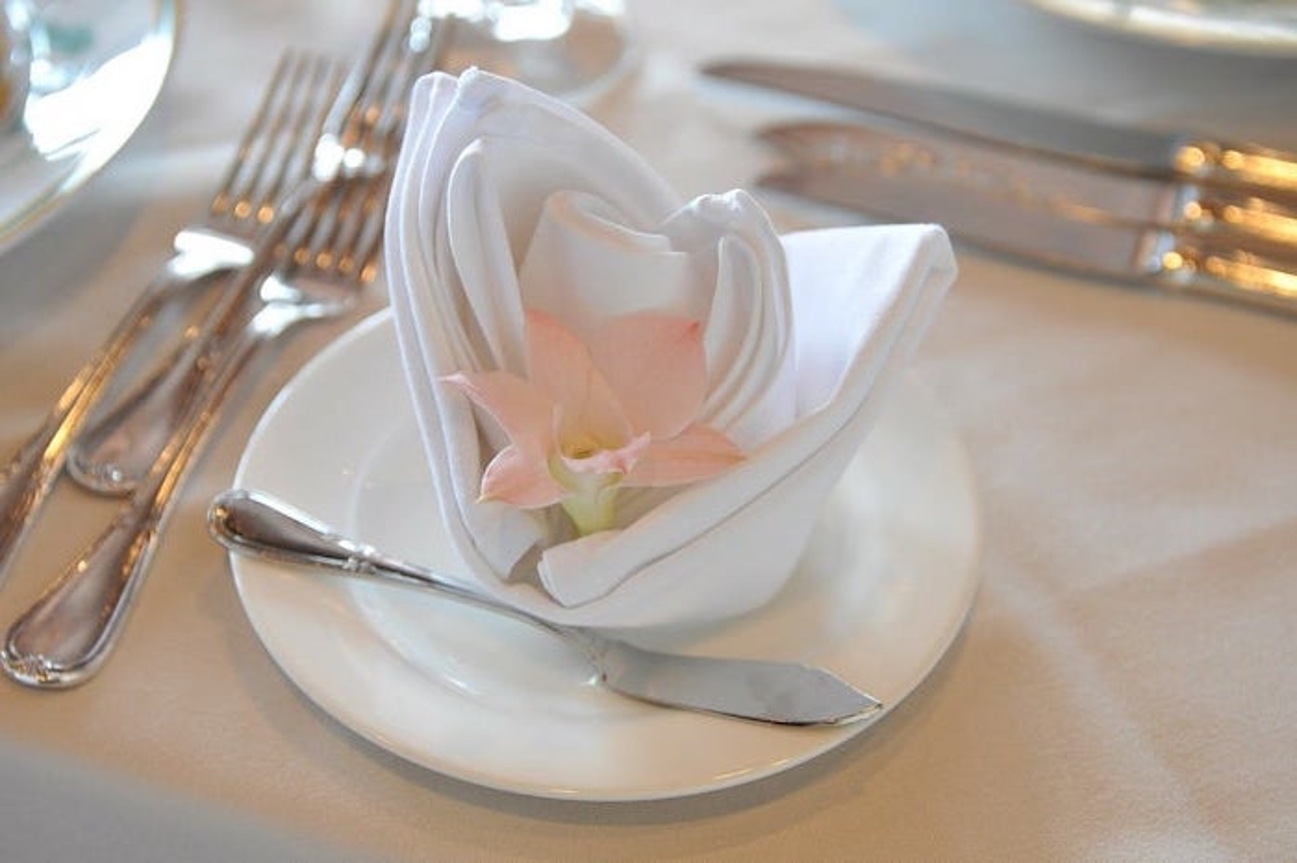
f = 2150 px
1. How about the white folded napkin at (597, 265), does it exceed 30 cm across?
no
2. Estimate the camera's range to the pink flower at (601, 413). Use cm. Number only.
45.9
3. What depth would a depth sensor at the camera report for the white folded napkin at (597, 265) in cm? Number only.
47.1
4. Report the longest visible dimension of the white plate at (538, 680). Use cm. Number only.
16.5
